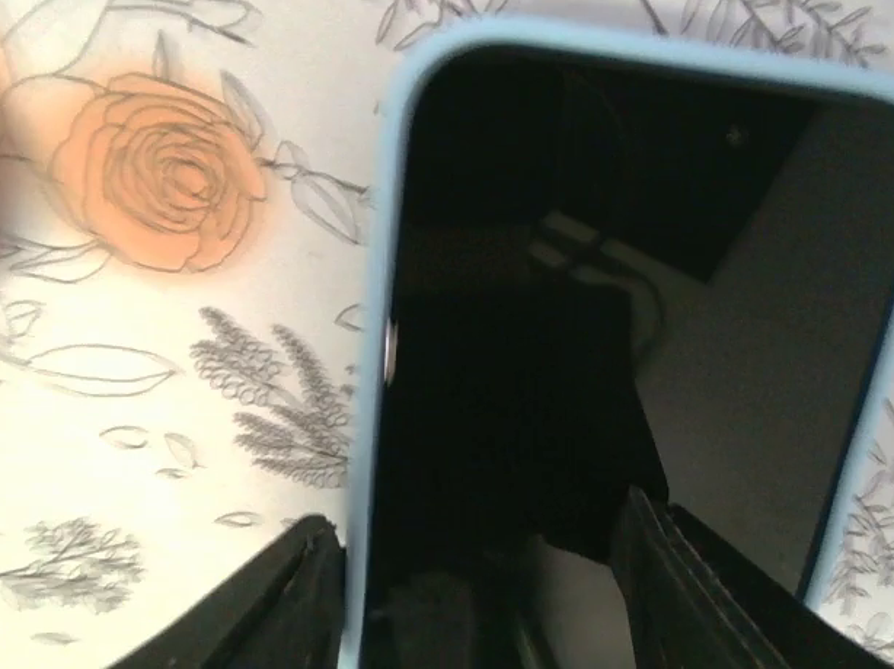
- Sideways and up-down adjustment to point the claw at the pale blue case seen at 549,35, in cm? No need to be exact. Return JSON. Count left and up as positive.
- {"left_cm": -1, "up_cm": 7}
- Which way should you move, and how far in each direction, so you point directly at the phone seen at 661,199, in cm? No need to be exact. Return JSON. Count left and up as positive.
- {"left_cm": -2, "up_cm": 5}
